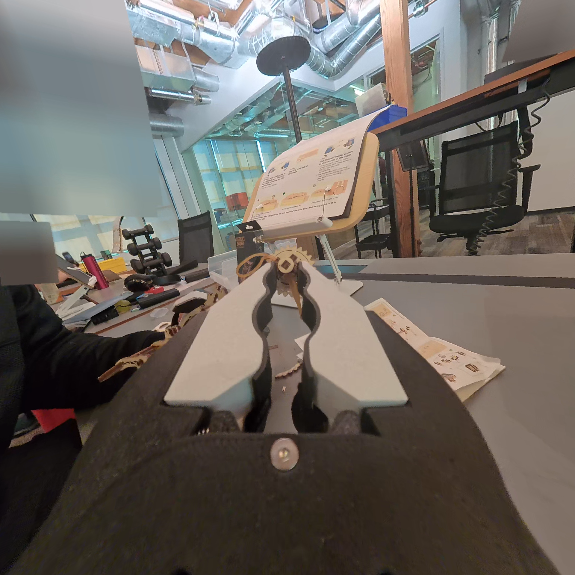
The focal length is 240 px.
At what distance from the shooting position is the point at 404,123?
1.439m

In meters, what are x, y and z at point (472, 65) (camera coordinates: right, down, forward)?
(2.410, -2.895, 3.149)

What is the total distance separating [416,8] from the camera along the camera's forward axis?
111.57 inches

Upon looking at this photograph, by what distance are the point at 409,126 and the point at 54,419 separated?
2.443 metres

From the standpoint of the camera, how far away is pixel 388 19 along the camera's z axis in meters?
2.124

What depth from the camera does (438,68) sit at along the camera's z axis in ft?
9.886

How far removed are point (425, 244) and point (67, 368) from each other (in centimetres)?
351.4

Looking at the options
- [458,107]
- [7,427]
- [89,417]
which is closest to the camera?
[7,427]

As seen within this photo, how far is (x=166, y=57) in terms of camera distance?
303.7cm

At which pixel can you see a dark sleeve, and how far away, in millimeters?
(62, 358), 360 millimeters

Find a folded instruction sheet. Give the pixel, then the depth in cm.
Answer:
[435,354], 29.2 cm

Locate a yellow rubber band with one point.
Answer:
[250, 264]

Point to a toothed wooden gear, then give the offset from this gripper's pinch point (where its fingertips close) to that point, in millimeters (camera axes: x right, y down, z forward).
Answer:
[290,260], offset (2, -1, -10)

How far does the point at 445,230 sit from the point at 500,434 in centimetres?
181.8

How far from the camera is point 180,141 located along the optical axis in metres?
4.824

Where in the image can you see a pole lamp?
(290,93)

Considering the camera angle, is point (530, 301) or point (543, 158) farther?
point (543, 158)

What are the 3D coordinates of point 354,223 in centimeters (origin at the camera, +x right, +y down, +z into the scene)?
(12.1, -11.6, 43.6)

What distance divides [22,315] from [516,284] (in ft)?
2.539

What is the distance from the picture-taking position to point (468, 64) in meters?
3.158

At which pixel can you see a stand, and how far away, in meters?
(361,195), 0.446 meters

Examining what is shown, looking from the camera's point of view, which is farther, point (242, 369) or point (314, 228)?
point (314, 228)

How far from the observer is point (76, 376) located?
35.2 centimetres
